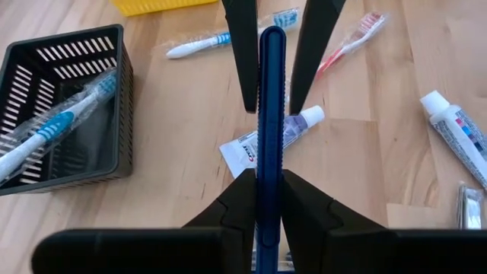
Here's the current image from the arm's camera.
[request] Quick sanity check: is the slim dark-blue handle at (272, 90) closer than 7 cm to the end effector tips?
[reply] Yes
